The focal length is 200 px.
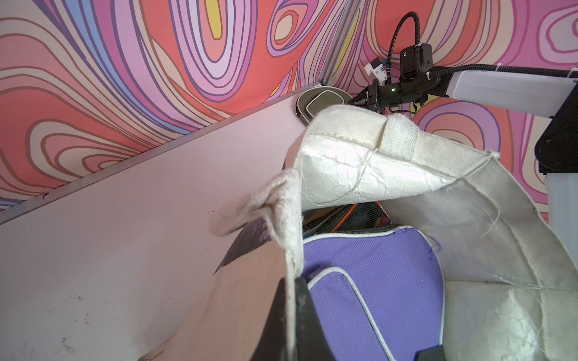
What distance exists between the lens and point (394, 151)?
7.04 inches

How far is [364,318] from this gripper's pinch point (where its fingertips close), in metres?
0.139

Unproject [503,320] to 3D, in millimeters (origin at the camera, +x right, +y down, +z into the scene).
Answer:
(228, 143, 216)

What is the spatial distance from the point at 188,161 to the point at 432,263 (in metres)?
0.464

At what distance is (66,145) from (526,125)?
0.972 metres

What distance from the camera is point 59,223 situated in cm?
32.0

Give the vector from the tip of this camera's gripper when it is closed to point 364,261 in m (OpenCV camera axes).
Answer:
(0.076, 0.030, 0.112)

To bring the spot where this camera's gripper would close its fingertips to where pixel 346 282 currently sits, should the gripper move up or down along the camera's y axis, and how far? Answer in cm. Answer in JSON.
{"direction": "down", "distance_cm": 4.1}

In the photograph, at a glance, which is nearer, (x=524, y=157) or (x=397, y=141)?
(x=397, y=141)

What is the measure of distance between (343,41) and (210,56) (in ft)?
1.677

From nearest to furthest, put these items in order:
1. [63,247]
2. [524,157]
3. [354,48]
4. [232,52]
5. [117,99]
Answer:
1. [63,247]
2. [117,99]
3. [232,52]
4. [524,157]
5. [354,48]

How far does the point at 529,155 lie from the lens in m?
0.522

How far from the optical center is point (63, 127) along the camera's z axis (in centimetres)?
31.3

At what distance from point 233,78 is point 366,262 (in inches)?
18.80

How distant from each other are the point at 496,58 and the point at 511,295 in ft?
1.771

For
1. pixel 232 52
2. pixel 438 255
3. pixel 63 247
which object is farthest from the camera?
pixel 232 52

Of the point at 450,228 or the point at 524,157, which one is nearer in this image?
the point at 450,228

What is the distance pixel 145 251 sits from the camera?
32.9cm

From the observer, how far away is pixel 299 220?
0.308ft

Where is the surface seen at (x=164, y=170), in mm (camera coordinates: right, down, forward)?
(-257, -14, 414)

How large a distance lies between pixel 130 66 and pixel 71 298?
33.2 cm

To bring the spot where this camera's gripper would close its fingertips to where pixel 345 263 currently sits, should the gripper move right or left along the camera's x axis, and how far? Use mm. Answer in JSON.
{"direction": "right", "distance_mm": 53}

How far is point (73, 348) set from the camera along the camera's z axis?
0.831 feet

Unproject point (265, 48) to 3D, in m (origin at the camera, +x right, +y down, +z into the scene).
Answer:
(-0.062, -0.308, 0.514)

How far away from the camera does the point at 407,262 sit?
0.242 meters

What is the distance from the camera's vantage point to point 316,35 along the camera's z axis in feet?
2.067

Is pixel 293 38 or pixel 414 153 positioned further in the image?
pixel 293 38
